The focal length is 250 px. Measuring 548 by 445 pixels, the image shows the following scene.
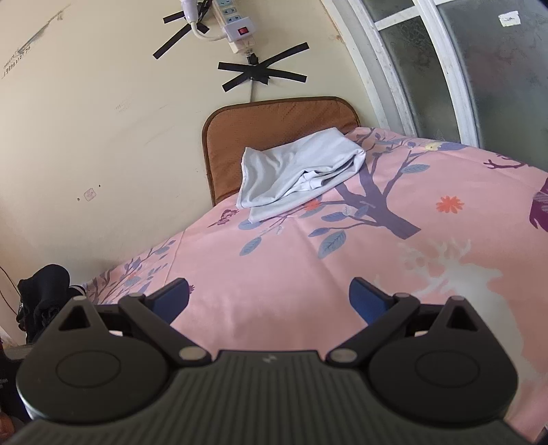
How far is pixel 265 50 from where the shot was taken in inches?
18.98

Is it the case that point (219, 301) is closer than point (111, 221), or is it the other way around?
point (219, 301)

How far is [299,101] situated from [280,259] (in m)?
0.396

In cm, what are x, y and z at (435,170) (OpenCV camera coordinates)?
(22.2, -6.5, 27.7)

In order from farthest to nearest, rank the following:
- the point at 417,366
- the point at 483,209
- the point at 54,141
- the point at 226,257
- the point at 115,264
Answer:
1. the point at 115,264
2. the point at 54,141
3. the point at 226,257
4. the point at 483,209
5. the point at 417,366

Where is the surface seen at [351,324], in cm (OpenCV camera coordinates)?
(6.5, 8.0, 17.7)

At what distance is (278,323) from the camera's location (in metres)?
0.212

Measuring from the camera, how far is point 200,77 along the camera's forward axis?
479 mm

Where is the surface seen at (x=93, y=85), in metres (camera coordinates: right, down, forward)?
(-0.396, -0.309, 0.422)

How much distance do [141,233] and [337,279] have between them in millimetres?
511

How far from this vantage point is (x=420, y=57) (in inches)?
14.69

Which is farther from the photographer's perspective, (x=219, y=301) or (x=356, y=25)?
(x=356, y=25)

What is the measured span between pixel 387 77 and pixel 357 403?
2.159 feet

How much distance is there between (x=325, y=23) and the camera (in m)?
0.478

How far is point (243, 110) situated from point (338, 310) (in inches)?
17.97

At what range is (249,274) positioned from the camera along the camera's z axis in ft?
0.976

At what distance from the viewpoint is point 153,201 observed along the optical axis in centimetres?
55.4

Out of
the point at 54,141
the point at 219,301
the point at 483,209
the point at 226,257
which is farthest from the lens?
the point at 54,141

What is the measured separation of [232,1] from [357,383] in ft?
2.034

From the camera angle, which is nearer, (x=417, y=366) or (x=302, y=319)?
(x=417, y=366)

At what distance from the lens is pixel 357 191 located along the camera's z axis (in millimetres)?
328

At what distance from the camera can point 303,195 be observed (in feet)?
1.238

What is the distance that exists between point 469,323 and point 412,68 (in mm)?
571
